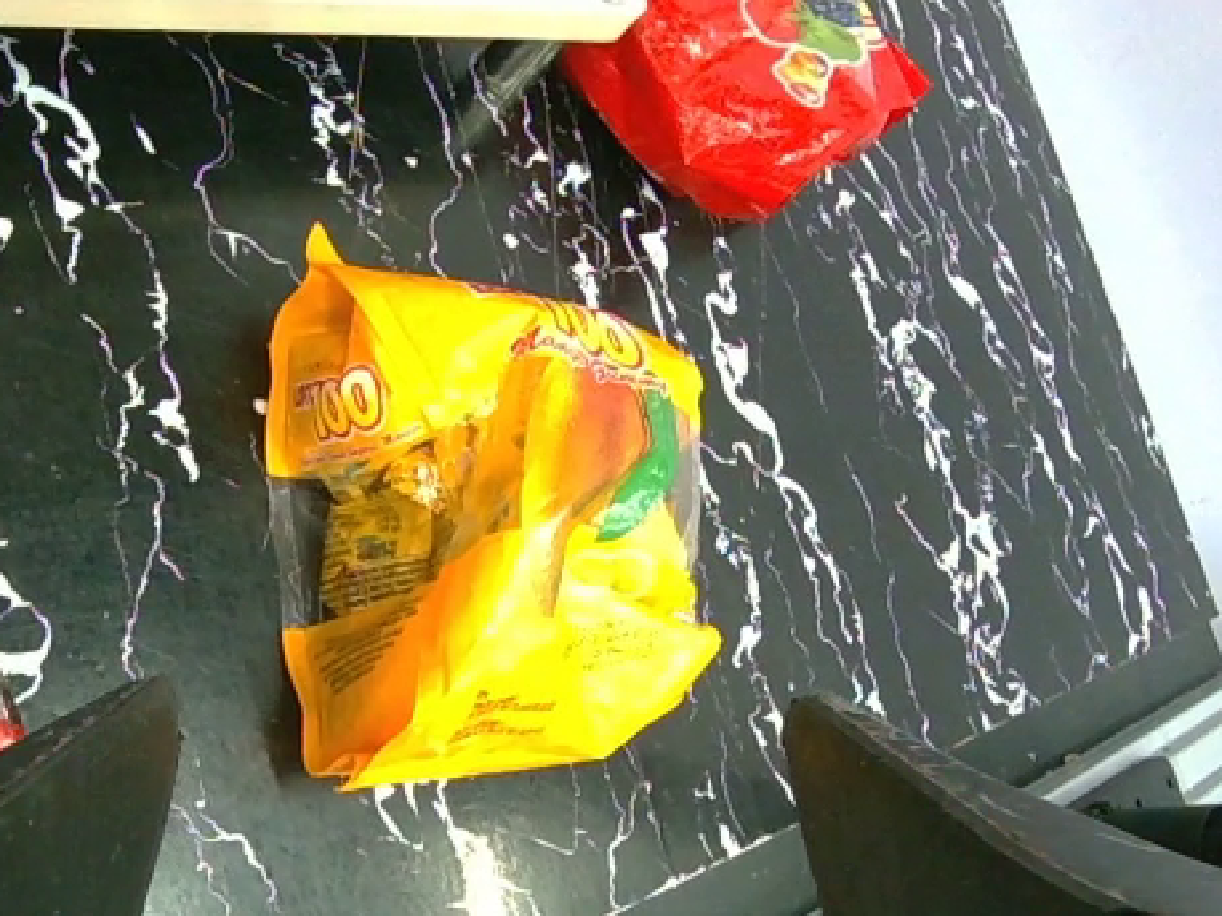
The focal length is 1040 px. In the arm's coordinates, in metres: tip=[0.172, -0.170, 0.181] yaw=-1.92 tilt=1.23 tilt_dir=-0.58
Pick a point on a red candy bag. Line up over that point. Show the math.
Red candy bag: at (754, 73)
Going straight down, the gripper lands at: (157, 794)
Gap right in the picture ≈ 0.189 m
Gap up in the picture ≈ 0.291 m
Picture right, in the arm's axes = (cos(yaw), sin(yaw)) = (cos(-1.92), sin(-1.92)) = (-0.342, -0.940)
Picture up, in the arm's axes = (-sin(yaw), cos(yaw)) = (0.940, -0.342)
Move = gap right × picture right + gap up × picture up = 0.189 × (-0.342, -0.940) + 0.291 × (0.940, -0.342) = (0.209, -0.277) m
Goal = tip + move = (0.172, -0.170) + (0.209, -0.277) = (0.381, -0.447) m
Distance to move = √(0.209² + (-0.277)²) = 0.347 m
Lined up to begin with (within 0.02 m)? 0.347 ≥ 0.02, so no
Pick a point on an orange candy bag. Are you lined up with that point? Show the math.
Orange candy bag: at (483, 451)
Going straight down, the gripper lands at: (157, 794)
Gap right in the picture ≈ 0.063 m
Gap up in the picture ≈ 0.094 m
Picture right, in the arm's axes = (cos(yaw), sin(yaw)) = (cos(-1.92), sin(-1.92)) = (-0.342, -0.940)
Picture up, in the arm's axes = (-sin(yaw), cos(yaw)) = (0.940, -0.342)
Move = gap right × picture right + gap up × picture up = 0.063 × (-0.342, -0.940) + 0.094 × (0.940, -0.342) = (0.067, -0.091) m
Goal = tip + move = (0.172, -0.170) + (0.067, -0.091) = (0.239, -0.261) m
Distance to move = √(0.067² + (-0.091)²) = 0.113 m
Lined up (within 0.02 m)? 0.113 ≥ 0.02, so no
